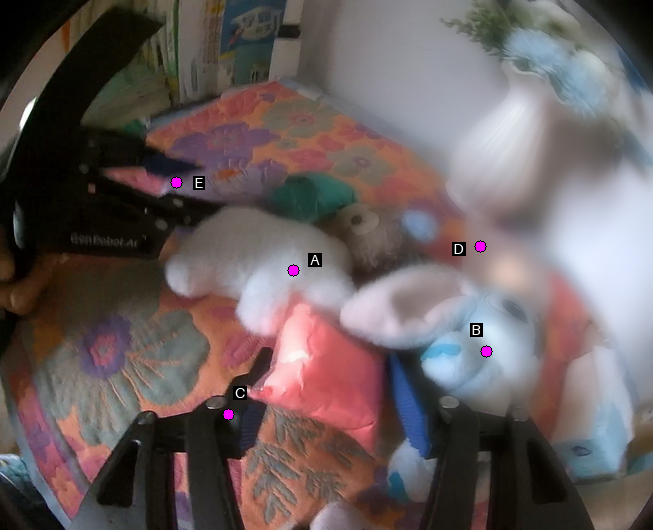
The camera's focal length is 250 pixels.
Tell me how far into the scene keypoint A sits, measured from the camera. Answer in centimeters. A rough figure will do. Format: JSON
{"value_cm": 11}
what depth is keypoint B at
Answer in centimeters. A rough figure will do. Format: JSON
{"value_cm": 10}
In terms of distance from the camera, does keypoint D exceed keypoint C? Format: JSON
{"value": true}
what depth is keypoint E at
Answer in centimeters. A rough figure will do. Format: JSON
{"value_cm": 15}
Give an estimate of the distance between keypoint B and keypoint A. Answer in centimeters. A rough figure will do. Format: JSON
{"value_cm": 9}
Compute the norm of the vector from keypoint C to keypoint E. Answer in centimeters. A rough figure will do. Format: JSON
{"value_cm": 17}
